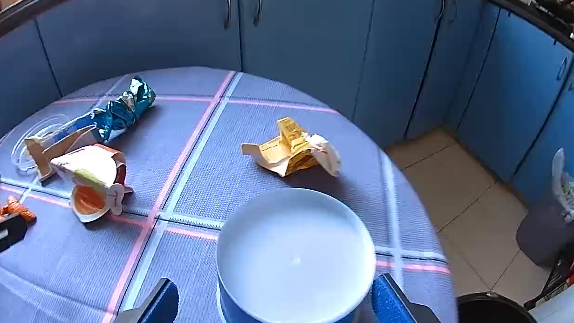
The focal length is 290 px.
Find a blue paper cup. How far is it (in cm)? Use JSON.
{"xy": [293, 263], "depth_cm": 12.0}
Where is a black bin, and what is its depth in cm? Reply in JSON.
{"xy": [498, 319], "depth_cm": 22.4}
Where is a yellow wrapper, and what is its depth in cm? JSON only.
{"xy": [293, 151], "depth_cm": 20.9}
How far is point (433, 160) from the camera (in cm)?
114.0
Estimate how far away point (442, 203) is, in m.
0.989
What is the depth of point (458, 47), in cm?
86.8
